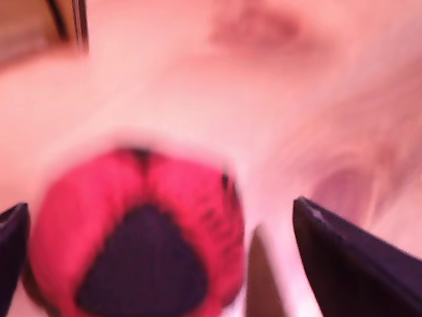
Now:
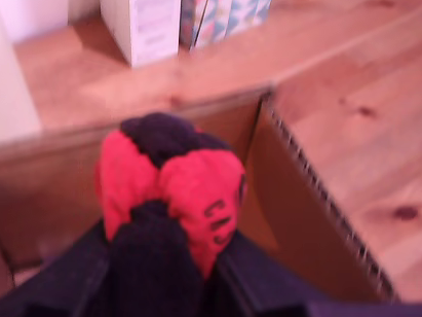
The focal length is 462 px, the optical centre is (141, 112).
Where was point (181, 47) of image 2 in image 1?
out of view
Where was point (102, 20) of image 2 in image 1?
out of view
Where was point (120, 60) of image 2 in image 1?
out of view
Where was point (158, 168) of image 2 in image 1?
moved
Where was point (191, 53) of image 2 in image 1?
out of view
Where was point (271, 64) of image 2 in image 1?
out of view
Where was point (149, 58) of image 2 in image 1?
out of view
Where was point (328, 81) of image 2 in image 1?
out of view
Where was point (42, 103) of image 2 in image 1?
out of view
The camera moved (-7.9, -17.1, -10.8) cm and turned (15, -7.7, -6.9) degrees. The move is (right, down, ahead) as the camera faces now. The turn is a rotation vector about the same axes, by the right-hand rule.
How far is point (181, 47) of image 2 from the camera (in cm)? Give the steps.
Match in image 1: out of view, so can't triangulate
Estimated depth ≈ 47.6 cm
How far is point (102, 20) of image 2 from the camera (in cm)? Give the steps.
Match in image 1: out of view, so can't triangulate
Estimated depth ≈ 51.0 cm
